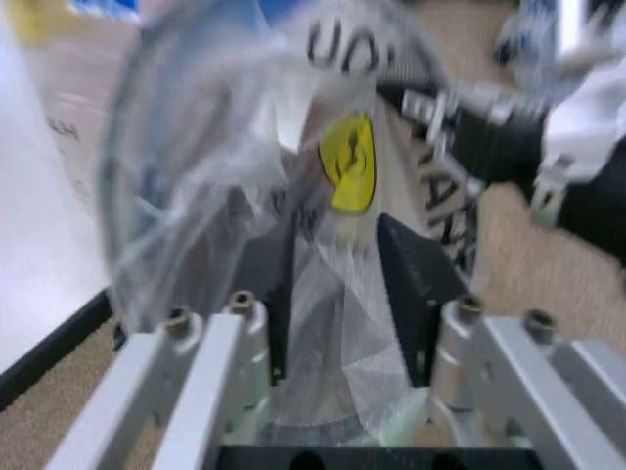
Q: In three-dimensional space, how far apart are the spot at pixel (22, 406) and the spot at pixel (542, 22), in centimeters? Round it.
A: Approx. 121 centimeters
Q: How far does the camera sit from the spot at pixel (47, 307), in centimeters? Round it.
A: Approx. 47 centimeters
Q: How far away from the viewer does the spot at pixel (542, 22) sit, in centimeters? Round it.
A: Approx. 77 centimeters
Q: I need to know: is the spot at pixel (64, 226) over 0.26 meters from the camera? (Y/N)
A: Y
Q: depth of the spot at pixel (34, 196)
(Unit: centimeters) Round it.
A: Approx. 38 centimeters
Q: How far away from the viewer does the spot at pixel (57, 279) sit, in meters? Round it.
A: Approx. 0.45 meters
